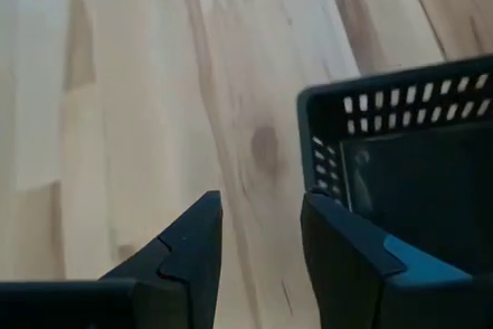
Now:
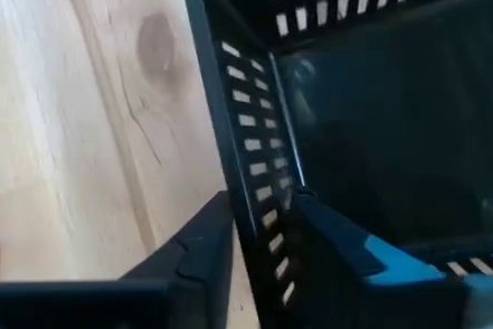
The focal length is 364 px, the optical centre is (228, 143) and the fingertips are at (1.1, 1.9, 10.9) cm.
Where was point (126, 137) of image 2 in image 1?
[239, 207]
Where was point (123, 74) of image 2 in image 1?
[239, 163]
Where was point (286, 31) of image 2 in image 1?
[353, 131]
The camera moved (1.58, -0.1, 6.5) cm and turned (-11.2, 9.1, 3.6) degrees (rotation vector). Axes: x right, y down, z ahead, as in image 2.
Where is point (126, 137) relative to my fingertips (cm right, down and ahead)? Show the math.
In image 1: (239, 207)
Lens distortion: small
With the camera's turn undone = (239, 207) rotated by (11.2, -9.1, -3.6) degrees = (183, 136)
Disparity in x = 183 - 126 = 57 px
Pixels from centre = 183 - 228 = -45 px
Depth = (focal length * move right - pixels from centre * move ahead) / disparity = (364 * 1.58 - (-45) * 6.5) / 57 = (575.12 - (-292.5)) / 57 = 867.62 / 57 = 15.2 cm
Right of the camera = (x - centre x) * depth / focal length = (126 - 228) * 15.2 / 364 = -4.3 cm
Down from the camera = (y - centre y) * depth / focal length = (137 - 143) * 15.2 / 364 = -0.3 cm
From the fingertips = (right, down, depth) - fingertips = (-4.3, -0.3, 15.2) - (1.1, 1.9, 10.9) = (-5.4, -2.2, 4.3) cm
If I closed now, would that point be between the fingertips? no
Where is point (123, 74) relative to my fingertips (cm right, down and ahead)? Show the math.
In image 1: (239, 163)
Lens distortion: small
With the camera's turn undone = (239, 163) rotated by (11.2, -9.1, -3.6) degrees = (180, 92)
Disparity in x = 180 - 123 = 57 px
Pixels from centre = 180 - 228 = -48 px
Depth = (focal length * move right - pixels from centre * move ahead) / disparity = (364 * 1.58 - (-48) * 6.5) / 57 = (575.12 - (-312)) / 57 = 887.12 / 57 = 15.6 cm
Right of the camera = (x - centre x) * depth / focal length = (123 - 228) * 15.6 / 364 = -4.5 cm
Down from the camera = (y - centre y) * depth / focal length = (74 - 143) * 15.6 / 364 = -3.0 cm
From the fingertips = (right, down, depth) - fingertips = (-4.5, -3.0, 15.6) - (1.1, 1.9, 10.9) = (-5.6, -4.9, 4.7) cm
If I closed now, would that point be between the fingertips? no
